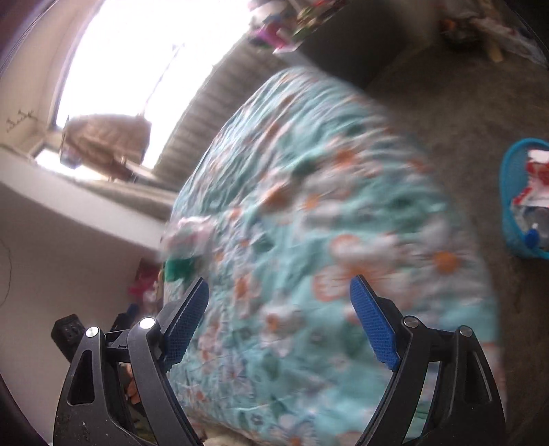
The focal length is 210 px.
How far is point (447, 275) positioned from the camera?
8.1 centimetres

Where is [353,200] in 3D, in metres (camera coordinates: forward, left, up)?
(0.126, -0.046, 0.015)

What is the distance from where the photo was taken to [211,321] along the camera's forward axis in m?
0.204

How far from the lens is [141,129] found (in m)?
1.500

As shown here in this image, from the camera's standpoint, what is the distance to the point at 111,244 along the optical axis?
1.040 metres

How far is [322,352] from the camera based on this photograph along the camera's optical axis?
0.109 meters

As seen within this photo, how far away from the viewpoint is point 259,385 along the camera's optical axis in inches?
5.23

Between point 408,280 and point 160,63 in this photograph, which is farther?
point 160,63

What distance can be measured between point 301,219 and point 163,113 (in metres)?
2.378

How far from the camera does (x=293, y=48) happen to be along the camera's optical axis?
0.645 meters

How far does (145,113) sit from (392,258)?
2509mm

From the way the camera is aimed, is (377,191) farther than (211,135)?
No

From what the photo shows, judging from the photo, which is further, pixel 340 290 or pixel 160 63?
pixel 160 63

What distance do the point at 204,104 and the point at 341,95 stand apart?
7.228ft

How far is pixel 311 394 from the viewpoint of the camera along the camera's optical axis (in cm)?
10.3

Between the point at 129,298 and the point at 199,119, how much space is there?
1892mm

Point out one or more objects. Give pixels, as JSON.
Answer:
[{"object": "blue mesh waste basket", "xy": [515, 192]}]

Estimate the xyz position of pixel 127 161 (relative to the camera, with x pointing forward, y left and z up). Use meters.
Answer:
(1.500, 1.405, 0.580)
